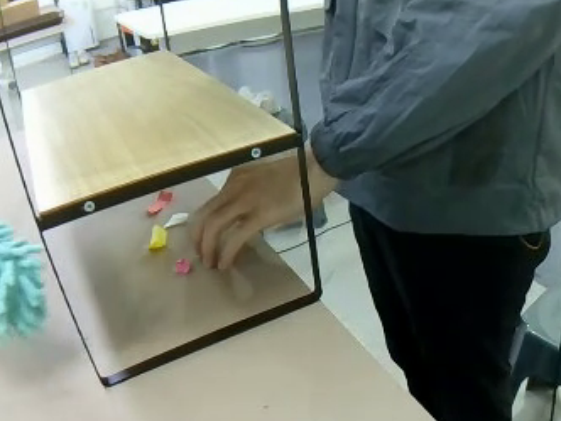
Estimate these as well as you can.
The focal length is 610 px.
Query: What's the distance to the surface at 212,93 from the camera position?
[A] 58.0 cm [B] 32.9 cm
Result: A
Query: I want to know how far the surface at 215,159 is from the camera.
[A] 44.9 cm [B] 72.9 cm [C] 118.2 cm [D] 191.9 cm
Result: A
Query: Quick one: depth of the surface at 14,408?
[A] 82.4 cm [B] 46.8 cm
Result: B
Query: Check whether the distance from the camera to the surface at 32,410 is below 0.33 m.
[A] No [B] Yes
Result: A
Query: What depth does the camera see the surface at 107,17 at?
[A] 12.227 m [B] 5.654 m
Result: B
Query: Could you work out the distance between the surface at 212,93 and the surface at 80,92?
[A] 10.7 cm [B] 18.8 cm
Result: B
